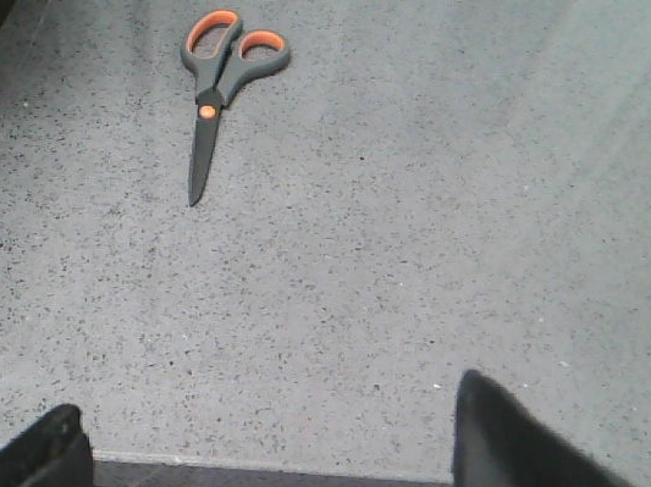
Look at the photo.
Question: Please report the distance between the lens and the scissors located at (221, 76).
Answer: ~43.0 cm.

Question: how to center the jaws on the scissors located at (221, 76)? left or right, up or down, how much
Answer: Left by 3.7 cm and up by 5.5 cm.

